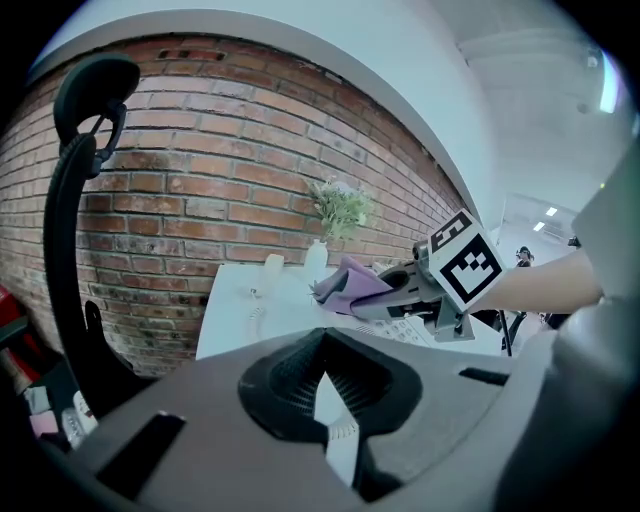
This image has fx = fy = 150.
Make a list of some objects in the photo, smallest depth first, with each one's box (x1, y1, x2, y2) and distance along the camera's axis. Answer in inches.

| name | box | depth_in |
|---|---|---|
| green plant | [309, 180, 373, 241] | 15.8 |
| white vase | [304, 239, 328, 284] | 16.3 |

